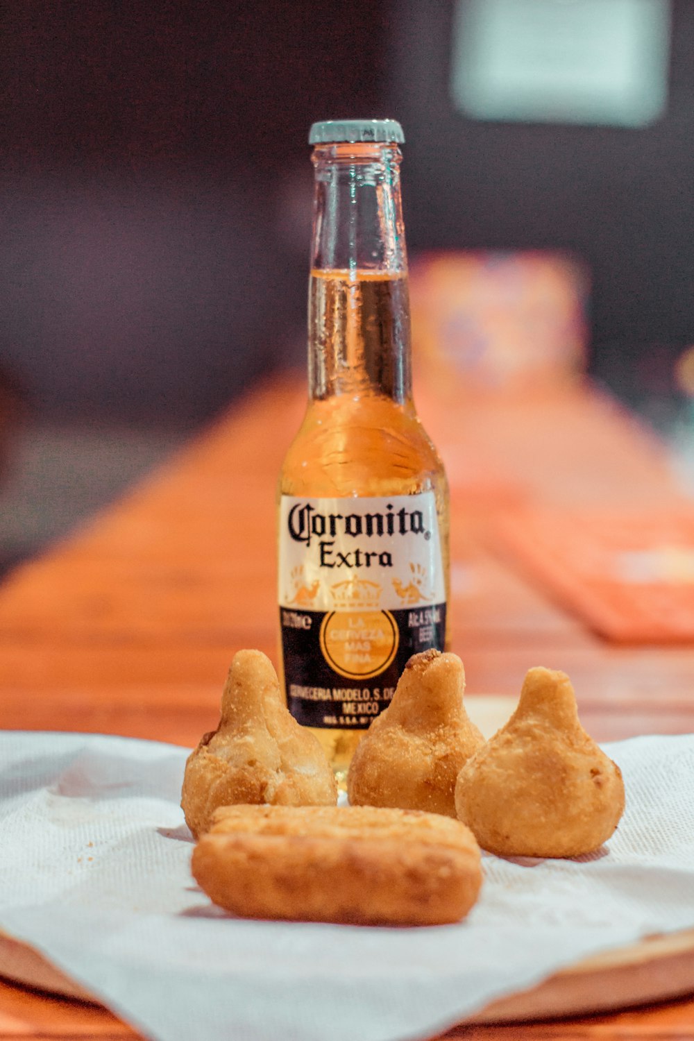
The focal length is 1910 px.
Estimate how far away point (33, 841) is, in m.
0.496
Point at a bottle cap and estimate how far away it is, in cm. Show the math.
Position in the image: (354, 131)
Edges: (309, 133), (402, 130)
Size in the image = √((402 − 309)² + (133 − 130)²) = 93 px
Physical size ≈ 2.7 cm
Depth = focal length × physical size ÷ size in the image = 1910 × 2.7 ÷ 93 = 55.5 cm
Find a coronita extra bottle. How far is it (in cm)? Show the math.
Position in the image: (357, 458)
Edges: (341, 776), (362, 120)
Size in the image = √((362 − 341)² + (776 − 120)²) = 656 px
Physical size ≈ 19.2 cm
Depth = focal length × physical size ÷ size in the image = 1910 × 19.2 ÷ 656 = 55.9 cm
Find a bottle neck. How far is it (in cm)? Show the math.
Position in the image: (359, 275)
Edges: (357, 144), (359, 395)
Size in the image = √((359 − 357)² + (395 − 144)²) = 251 px
Physical size ≈ 7.6 cm
Depth = focal length × physical size ÷ size in the image = 1910 × 7.6 ÷ 251 = 57.8 cm
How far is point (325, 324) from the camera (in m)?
0.575
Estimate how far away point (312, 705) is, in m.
0.545
